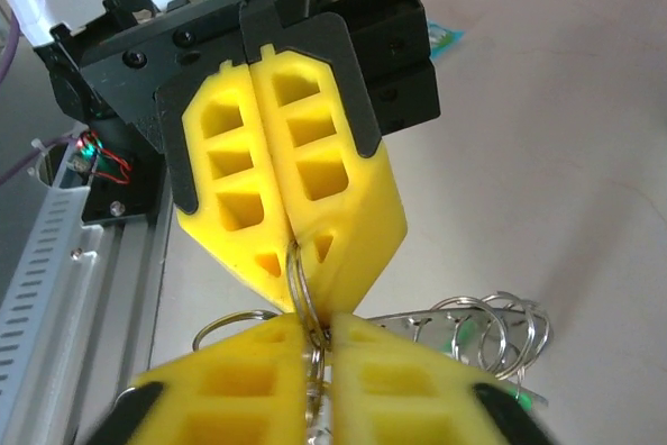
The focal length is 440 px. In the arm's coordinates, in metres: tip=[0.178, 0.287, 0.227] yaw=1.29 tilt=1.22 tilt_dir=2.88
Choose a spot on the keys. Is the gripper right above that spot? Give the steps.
Keys: at (475, 339)
Spot straight below the gripper: below the image
Error right in the image ≈ 0.090 m
Error up in the image ≈ 0.079 m
Image right, in the arm's axes = (cos(yaw), sin(yaw)) = (cos(1.29), sin(1.29)) = (0.277, 0.961)
Image up, in the arm's axes = (-sin(yaw), cos(yaw)) = (-0.961, 0.277)
Move = error right × image right + error up × image up = 0.090 × (0.277, 0.961) + 0.079 × (-0.961, 0.277) = (-0.051, 0.108) m
Target = tip + move = (0.178, 0.287) + (-0.051, 0.108) = (0.127, 0.395) m
Length of the move = √((-0.051)² + 0.108²) = 0.119 m
Lined up (within 0.02 m)? 0.119 ≥ 0.02, so no
